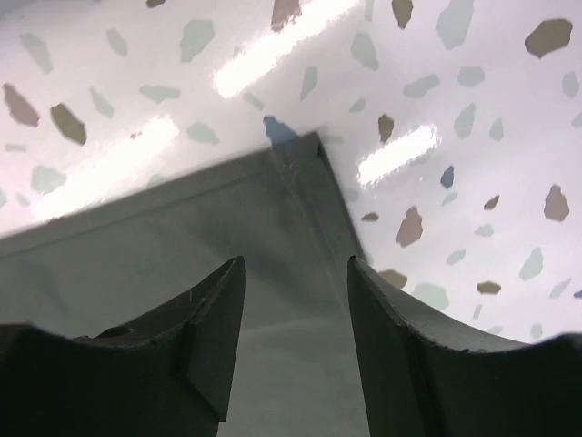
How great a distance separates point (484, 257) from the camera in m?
0.194

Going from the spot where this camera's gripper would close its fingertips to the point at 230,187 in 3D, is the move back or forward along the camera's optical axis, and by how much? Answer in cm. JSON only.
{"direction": "forward", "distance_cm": 3.2}

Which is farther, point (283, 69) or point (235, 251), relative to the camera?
point (235, 251)

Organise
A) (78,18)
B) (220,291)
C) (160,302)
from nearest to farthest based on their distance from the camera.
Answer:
(220,291) < (78,18) < (160,302)

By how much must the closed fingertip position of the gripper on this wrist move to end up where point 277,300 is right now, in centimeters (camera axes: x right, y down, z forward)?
(-1.0, 2.6, 5.8)

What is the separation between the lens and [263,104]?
0.166 meters

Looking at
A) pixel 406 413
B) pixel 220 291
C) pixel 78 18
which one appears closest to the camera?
pixel 406 413

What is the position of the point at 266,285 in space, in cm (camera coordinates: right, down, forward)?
(-1.8, 3.5, 20.3)

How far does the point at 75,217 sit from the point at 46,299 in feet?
0.202

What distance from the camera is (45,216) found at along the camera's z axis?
0.190 m

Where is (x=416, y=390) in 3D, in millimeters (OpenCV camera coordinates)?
(21, 30, 63)

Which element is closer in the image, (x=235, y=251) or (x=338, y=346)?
(x=235, y=251)

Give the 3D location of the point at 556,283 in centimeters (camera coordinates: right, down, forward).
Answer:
(14.7, 3.4, 20.0)

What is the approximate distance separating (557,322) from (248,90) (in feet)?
0.719

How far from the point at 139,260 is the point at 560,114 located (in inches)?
8.88

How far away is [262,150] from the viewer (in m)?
0.174

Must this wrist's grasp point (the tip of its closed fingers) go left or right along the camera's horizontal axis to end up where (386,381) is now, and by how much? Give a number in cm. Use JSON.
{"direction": "right", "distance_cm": 2.3}

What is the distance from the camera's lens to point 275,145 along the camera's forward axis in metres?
0.173

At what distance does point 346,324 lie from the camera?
213mm

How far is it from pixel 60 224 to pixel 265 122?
0.410 ft

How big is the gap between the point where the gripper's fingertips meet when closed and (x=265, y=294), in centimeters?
6.3

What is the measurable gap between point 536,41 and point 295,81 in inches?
4.18

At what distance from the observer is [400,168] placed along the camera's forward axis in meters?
0.176

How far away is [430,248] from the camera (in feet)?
0.633

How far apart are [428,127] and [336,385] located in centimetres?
16.8

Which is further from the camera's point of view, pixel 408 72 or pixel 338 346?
pixel 338 346

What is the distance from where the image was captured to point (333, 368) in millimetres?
226
